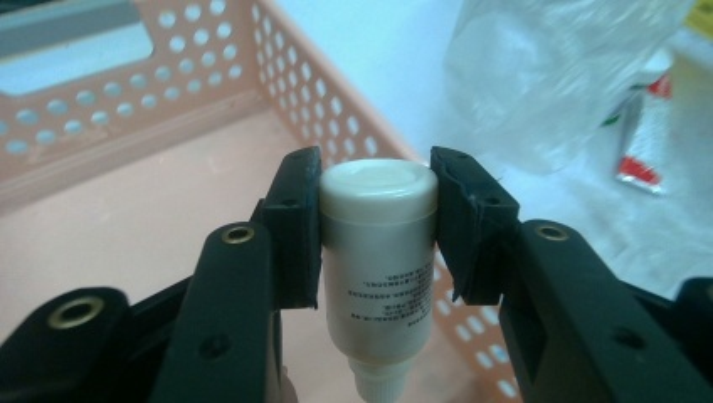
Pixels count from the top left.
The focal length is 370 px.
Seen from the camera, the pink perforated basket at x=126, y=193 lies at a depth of 22.3 centimetres.
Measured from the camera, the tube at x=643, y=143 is 26.9 centimetres away.
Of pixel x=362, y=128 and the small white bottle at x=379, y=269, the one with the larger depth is pixel x=362, y=128.
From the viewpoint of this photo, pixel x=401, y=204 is 9.3 centimetres away.
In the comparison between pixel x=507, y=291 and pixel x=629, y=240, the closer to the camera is pixel x=507, y=291.
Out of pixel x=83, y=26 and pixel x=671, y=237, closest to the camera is pixel x=83, y=26.
